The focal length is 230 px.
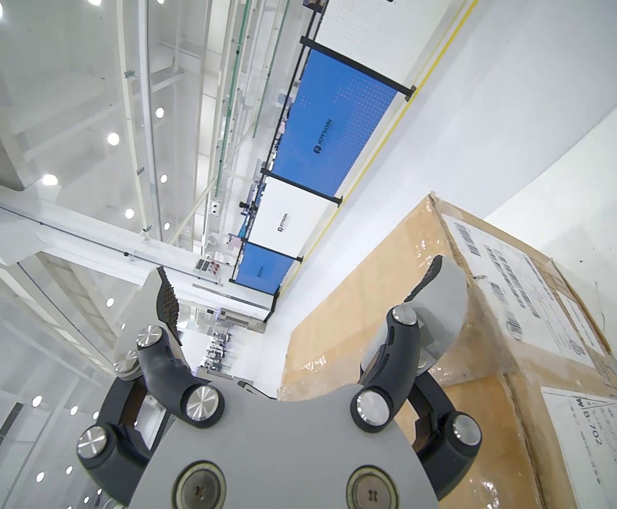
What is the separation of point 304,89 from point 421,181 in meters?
1.584

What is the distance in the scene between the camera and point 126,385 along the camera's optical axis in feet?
0.239

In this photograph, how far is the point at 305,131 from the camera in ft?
8.331

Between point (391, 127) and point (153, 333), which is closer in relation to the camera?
point (153, 333)

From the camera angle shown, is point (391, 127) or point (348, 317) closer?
point (348, 317)

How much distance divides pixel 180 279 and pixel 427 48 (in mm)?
4023

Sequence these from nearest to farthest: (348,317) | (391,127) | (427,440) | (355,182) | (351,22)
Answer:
(427,440) < (348,317) < (351,22) < (391,127) < (355,182)

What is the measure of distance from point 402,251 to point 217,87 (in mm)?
5241

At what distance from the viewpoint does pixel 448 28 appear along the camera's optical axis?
1.813 metres

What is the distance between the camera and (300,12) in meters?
3.256

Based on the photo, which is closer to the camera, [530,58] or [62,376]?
[530,58]

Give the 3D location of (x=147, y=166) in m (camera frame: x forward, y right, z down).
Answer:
(3.609, -2.404, -1.316)

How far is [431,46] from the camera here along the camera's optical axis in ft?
6.355

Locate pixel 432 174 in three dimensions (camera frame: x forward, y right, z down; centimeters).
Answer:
(146.8, 87.2, -48.7)

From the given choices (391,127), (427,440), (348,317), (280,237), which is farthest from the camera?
(280,237)

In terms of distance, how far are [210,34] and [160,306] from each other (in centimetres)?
526.1

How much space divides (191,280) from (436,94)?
3.697 meters

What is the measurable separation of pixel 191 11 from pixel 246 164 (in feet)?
8.265

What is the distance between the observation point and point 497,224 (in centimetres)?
28.1

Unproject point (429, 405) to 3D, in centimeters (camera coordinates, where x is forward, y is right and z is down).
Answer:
(7.2, 4.3, 5.1)

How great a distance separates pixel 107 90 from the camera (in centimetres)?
306.5

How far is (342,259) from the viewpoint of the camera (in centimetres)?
241.0

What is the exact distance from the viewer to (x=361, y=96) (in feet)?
7.450
